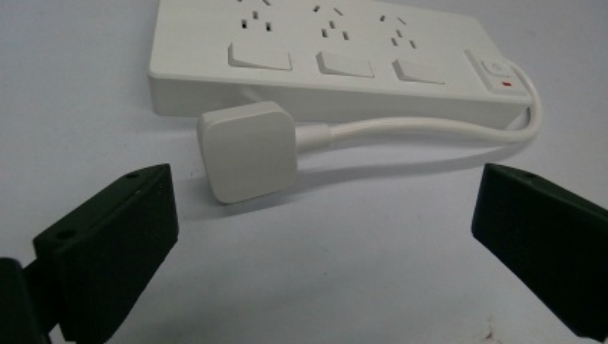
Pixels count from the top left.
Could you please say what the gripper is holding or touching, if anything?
Nothing; the gripper is open and empty.
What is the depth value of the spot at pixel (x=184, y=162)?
Approximately 14.0 cm.
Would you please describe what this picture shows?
A white power strip with its cord and plug lies on a pale surface, with two dark gripper fingers reaching in from the left and right.
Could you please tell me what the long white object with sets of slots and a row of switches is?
It is a power strip with several outlets and switches.
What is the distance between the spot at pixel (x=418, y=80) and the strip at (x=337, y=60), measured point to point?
Approximately 4.6 cm.
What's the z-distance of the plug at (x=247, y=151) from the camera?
Approximately 11.8 cm.
